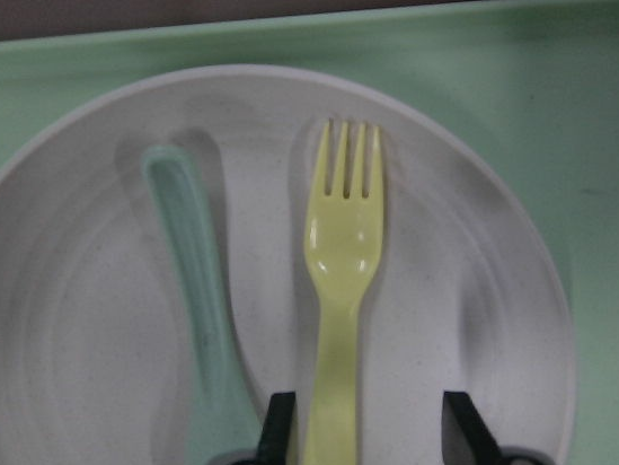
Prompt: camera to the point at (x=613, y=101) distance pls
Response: 17.4 centimetres

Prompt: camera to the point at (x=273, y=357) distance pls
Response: 18.0 centimetres

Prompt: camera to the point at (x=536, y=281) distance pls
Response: 17.1 centimetres

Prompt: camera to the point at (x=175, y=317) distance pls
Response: 17.7 centimetres

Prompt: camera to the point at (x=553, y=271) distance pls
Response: 16.7 centimetres

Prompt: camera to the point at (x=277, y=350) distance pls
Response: 18.0 centimetres

